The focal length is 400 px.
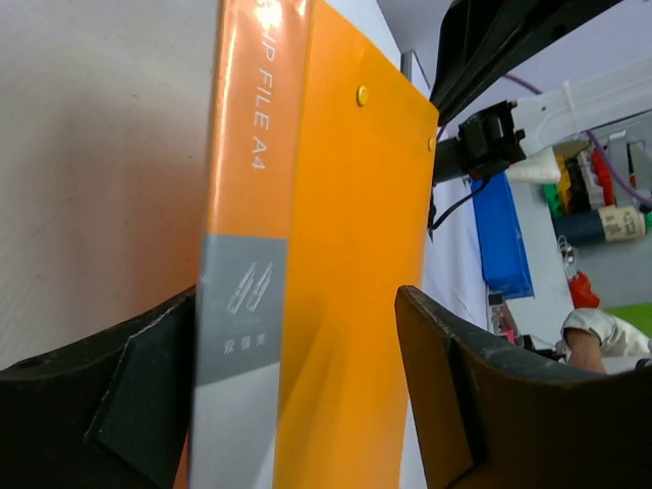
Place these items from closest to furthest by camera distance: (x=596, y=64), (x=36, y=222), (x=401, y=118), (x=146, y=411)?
1. (x=146, y=411)
2. (x=36, y=222)
3. (x=401, y=118)
4. (x=596, y=64)

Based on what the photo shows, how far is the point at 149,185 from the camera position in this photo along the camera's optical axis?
189 mm

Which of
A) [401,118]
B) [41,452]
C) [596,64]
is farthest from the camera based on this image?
[596,64]

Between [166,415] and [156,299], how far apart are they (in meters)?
0.083

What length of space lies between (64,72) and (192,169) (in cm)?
7.0

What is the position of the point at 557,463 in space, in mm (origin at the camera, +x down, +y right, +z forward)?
(29, 33, 54)

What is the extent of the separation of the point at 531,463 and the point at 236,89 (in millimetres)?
97

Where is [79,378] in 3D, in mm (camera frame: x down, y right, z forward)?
(22, -41, 68)

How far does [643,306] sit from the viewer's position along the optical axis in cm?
203.7

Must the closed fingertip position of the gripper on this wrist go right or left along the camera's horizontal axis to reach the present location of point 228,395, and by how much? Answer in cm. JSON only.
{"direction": "left", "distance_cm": 1.7}

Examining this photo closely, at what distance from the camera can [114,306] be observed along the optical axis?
162 mm

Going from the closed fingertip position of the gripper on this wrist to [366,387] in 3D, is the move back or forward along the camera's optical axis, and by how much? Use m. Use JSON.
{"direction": "forward", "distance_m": 0.037}

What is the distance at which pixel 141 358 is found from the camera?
91mm

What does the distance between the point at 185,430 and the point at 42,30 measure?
166 mm

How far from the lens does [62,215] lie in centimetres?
15.2

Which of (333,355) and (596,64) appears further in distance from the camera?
(596,64)

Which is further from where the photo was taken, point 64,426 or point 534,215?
point 534,215

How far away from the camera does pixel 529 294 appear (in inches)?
37.58

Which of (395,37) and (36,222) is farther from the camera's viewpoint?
(395,37)

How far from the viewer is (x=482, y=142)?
0.541 metres

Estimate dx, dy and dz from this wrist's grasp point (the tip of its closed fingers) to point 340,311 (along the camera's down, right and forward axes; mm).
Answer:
(9, 15, 18)

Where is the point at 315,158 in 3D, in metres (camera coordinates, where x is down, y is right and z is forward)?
(-0.033, -0.001, 0.145)

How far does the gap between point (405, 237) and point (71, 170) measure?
15.5 centimetres

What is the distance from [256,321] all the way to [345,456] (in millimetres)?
102

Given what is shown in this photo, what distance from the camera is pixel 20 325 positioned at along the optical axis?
0.435 feet

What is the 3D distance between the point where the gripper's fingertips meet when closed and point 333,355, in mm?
33

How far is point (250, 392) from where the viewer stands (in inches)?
4.20
